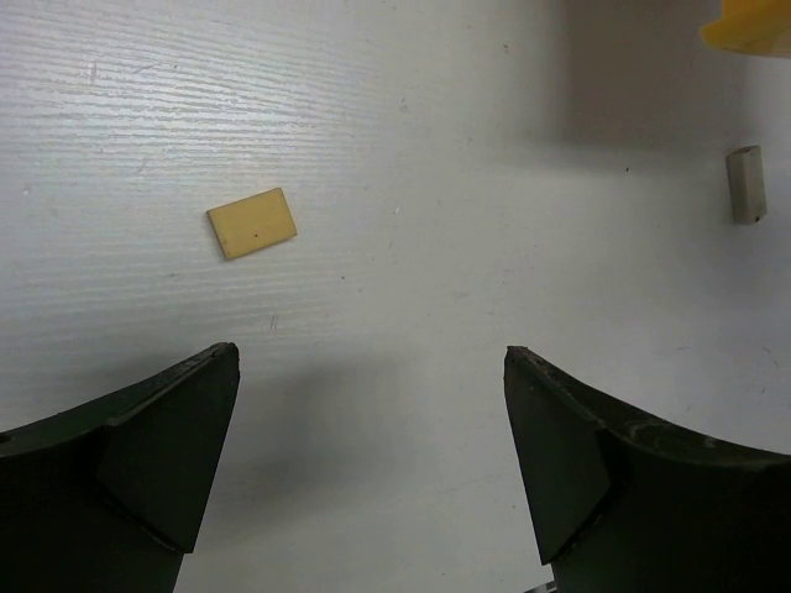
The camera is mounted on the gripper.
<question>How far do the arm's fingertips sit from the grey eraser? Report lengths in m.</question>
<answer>0.344 meters</answer>
